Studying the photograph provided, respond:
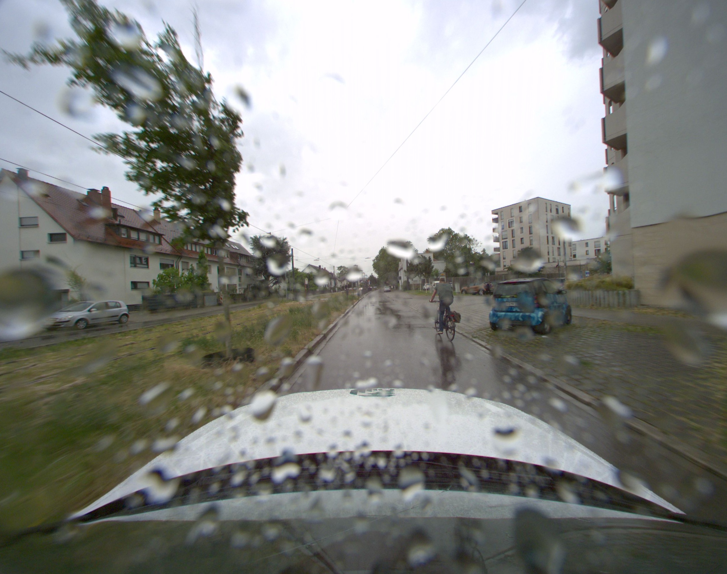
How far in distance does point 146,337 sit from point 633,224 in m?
20.0

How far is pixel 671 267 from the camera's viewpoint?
32.9 ft

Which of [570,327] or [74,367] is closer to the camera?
[74,367]

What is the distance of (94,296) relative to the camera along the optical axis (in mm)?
23926

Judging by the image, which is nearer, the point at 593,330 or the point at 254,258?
the point at 593,330

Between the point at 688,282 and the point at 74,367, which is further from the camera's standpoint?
the point at 688,282

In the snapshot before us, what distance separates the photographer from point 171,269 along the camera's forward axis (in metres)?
27.6

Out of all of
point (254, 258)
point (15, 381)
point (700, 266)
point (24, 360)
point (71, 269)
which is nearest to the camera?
point (15, 381)

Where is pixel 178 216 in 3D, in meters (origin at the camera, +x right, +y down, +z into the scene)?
(-3.32, -1.19, 4.77)

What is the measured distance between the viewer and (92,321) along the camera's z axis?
15.0 meters

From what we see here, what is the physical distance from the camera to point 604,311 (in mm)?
10335

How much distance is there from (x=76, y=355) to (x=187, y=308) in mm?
23307

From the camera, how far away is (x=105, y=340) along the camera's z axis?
10.3 m

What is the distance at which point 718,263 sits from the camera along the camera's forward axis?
9107 millimetres

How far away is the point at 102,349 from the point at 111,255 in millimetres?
23681

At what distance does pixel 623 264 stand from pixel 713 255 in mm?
5149

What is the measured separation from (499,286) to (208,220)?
25.1 feet

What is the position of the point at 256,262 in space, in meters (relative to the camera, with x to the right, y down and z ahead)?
(-20.88, -4.27, 50.60)

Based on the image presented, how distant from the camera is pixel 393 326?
33.0 feet

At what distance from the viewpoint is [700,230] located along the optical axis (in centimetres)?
940

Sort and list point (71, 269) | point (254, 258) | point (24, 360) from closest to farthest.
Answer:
point (24, 360) < point (71, 269) < point (254, 258)

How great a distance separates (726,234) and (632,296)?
10.1 feet

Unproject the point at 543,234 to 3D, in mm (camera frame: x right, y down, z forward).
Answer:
(44697, -12787, 69455)
